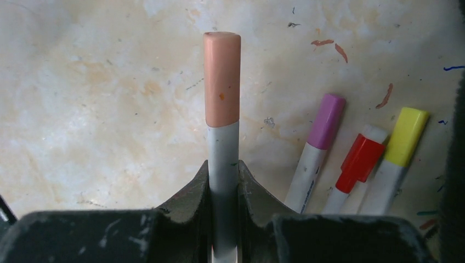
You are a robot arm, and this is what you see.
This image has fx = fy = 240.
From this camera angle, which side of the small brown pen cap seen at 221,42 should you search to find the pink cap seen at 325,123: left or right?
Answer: right
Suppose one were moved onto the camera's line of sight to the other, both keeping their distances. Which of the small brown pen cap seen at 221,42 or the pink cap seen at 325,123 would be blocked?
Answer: the pink cap
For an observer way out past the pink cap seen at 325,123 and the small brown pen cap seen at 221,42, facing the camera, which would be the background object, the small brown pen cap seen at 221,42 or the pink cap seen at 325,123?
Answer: the small brown pen cap
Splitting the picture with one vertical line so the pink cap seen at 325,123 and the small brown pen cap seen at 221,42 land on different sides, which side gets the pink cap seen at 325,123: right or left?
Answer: right
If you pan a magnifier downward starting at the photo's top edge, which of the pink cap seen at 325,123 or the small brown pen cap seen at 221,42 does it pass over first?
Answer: the small brown pen cap
